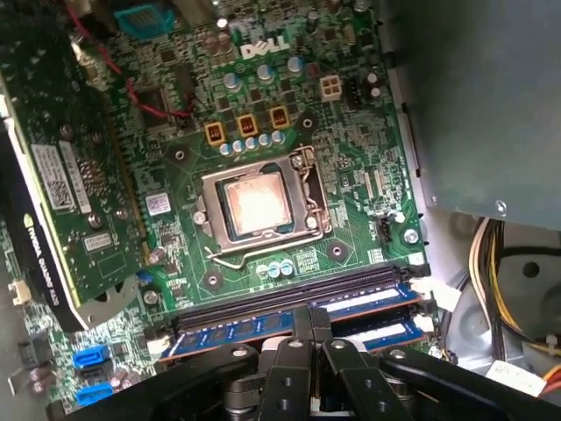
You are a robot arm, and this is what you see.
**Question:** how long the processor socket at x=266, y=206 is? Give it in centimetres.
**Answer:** close to 7.3 centimetres

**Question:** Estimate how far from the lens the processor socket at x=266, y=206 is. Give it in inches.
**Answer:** Its depth is about 7.7 inches.

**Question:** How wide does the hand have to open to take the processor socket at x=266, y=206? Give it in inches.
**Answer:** That'd be about 2.0 inches.

